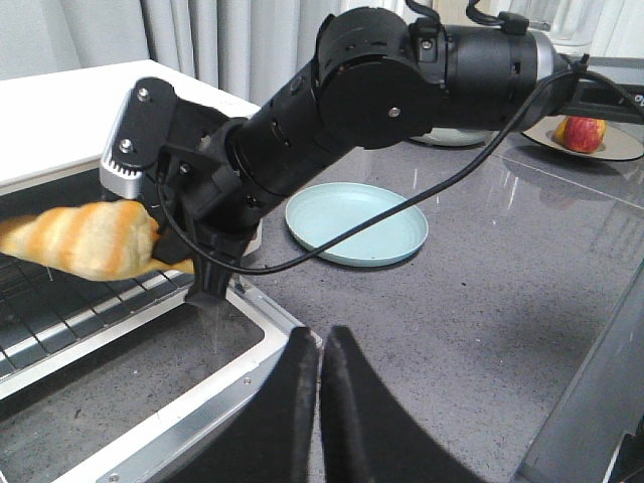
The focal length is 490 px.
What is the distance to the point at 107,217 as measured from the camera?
356 millimetres

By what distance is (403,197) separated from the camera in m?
0.747

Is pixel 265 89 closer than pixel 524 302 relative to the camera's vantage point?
No

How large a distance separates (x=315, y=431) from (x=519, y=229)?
710mm

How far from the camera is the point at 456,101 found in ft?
0.839

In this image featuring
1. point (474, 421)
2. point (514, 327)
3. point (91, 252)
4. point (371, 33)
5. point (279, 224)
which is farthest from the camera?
point (279, 224)

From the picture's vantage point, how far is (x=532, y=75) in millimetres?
252

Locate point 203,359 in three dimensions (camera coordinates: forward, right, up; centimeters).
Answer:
(47.4, -11.3, -13.2)

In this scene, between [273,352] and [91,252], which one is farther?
[273,352]

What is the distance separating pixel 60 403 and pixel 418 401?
12.22 inches

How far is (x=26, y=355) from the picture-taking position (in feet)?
1.333

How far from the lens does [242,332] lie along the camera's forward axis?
0.507m

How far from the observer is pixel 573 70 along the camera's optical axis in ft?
0.856

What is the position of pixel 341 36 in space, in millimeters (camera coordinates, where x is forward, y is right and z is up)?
(255, 10, 95)

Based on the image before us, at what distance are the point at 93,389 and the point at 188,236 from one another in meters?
0.209

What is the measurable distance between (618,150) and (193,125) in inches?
38.21

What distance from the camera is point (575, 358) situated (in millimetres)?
525

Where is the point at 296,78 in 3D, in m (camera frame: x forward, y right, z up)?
(0.278, -0.015, 0.080)

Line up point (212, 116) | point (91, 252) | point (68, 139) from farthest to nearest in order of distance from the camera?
point (68, 139) → point (91, 252) → point (212, 116)

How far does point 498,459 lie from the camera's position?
0.418m

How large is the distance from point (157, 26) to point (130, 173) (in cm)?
48.8

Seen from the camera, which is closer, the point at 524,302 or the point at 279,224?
the point at 524,302

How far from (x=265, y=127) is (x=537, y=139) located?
0.855 meters
